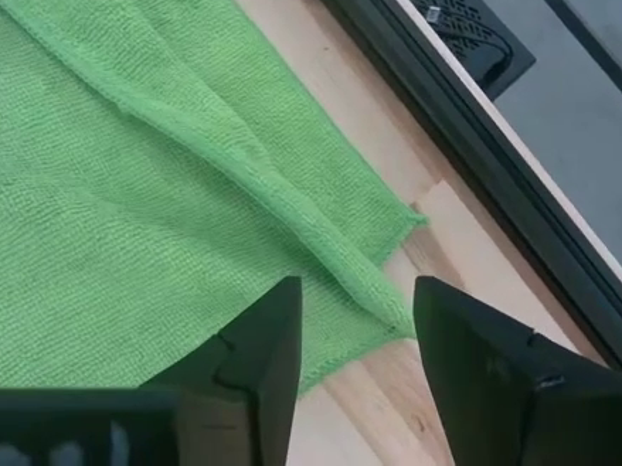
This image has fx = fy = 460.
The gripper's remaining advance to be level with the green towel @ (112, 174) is 0.080 m.
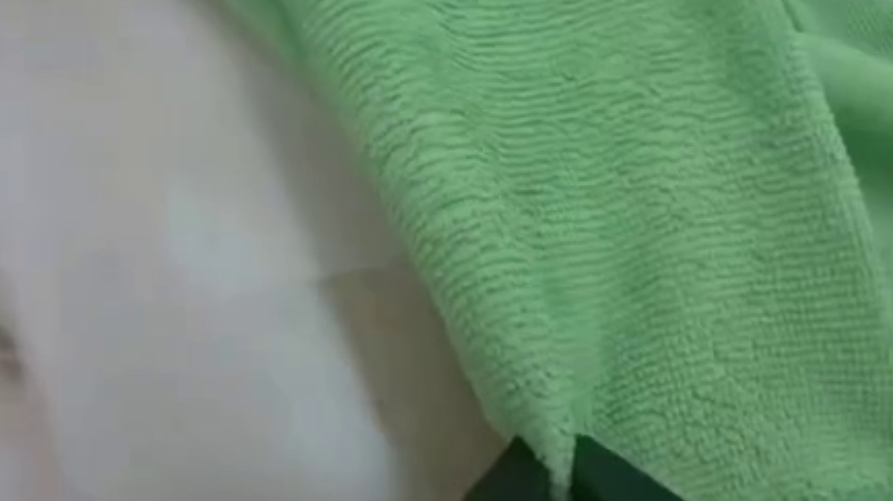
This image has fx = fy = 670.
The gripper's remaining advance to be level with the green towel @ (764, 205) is 0.043 m.
